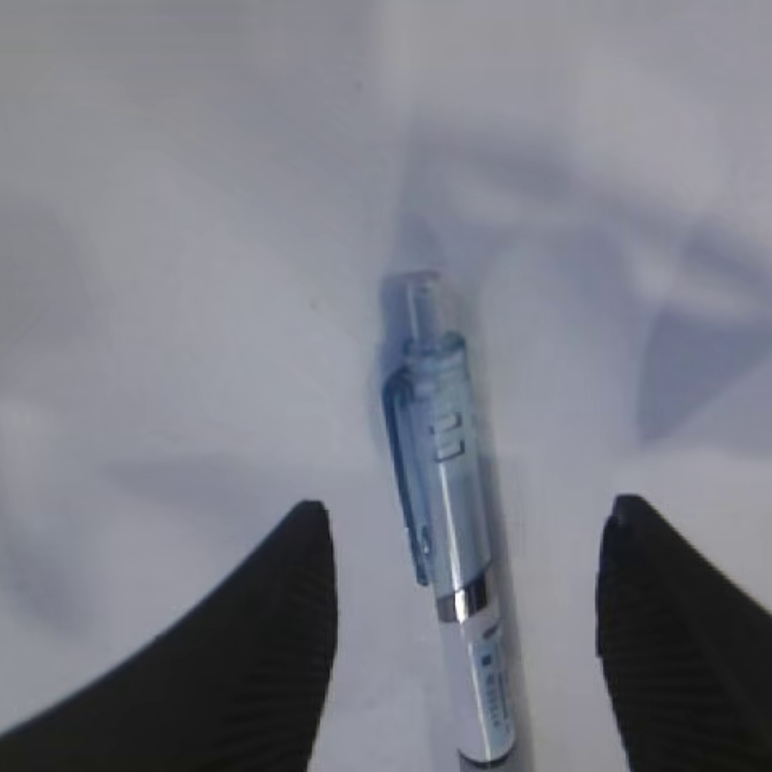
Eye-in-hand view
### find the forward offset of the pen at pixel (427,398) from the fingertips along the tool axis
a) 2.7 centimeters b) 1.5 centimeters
b)

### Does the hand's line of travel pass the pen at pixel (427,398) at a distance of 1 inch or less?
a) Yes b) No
a)

